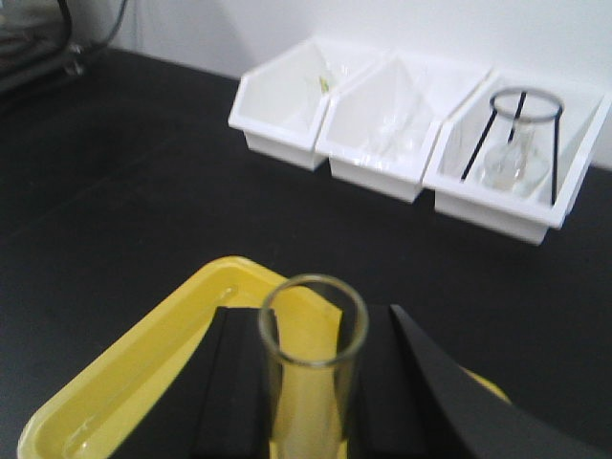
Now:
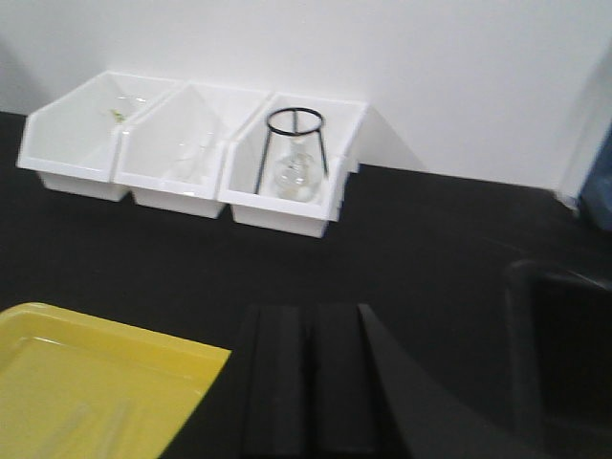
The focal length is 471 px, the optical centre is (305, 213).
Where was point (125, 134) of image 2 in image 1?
[332, 103]
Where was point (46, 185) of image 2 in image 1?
[249, 145]
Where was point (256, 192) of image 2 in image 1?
[463, 181]
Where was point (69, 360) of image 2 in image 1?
hidden
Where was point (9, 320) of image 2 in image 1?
[218, 271]
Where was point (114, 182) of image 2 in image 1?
[315, 150]
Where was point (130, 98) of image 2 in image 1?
[333, 66]
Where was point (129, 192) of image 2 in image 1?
[326, 162]
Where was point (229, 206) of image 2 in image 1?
[431, 192]
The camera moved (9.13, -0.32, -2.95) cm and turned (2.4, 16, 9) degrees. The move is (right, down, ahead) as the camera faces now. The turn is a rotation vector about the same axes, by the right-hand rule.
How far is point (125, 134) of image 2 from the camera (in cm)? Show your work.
Match in image 1: (332, 103)
Lens distortion: small
Corrected for the turn = (332, 103) rotated by (-2.4, -16, -9) degrees = (183, 128)
Parallax in x = 183 - 125 = 58 px
Pixels from centre = 183 - 305 = -122 px
Depth = (focal length * move right - pixels from centre * move ahead) / parallax = (471 * 9.13 - (-122) * (-2.95)) / 58 = (4300.23 - 359.9) / 58 = 3940.33 / 58 = 67.9 cm
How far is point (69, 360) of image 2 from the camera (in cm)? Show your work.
Match in image 1: hidden, so can't triangulate
Depth: about 50.2 cm
